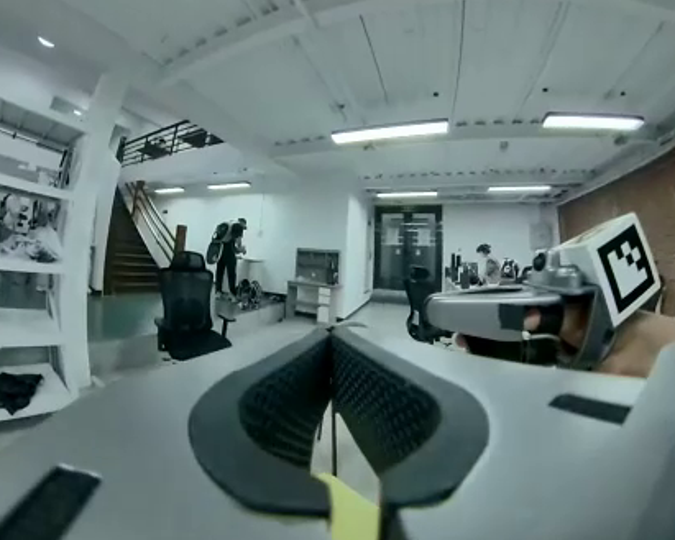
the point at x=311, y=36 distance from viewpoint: 1.33 m
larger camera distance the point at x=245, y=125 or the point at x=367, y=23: the point at x=245, y=125
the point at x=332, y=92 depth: 2.07 m
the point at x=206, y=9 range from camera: 0.97 m
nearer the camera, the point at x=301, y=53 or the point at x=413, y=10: the point at x=413, y=10
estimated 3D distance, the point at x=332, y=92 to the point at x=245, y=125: 1.39 m
